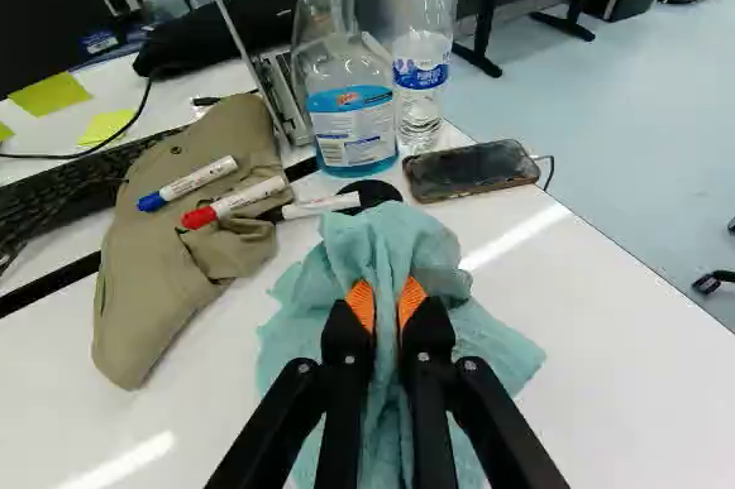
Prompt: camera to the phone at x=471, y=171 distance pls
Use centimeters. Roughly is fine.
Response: I'd say 38 centimeters.

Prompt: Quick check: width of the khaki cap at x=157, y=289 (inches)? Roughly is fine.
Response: 11 inches or so.

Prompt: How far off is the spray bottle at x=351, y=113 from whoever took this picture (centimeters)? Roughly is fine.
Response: I'd say 33 centimeters.

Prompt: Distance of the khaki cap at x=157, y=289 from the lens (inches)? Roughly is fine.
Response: The khaki cap at x=157, y=289 sits about 11 inches away.

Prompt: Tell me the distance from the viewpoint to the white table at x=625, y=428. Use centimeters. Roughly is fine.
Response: About 22 centimeters.

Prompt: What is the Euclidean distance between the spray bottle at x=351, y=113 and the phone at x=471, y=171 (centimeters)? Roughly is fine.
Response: Around 16 centimeters, point to point.

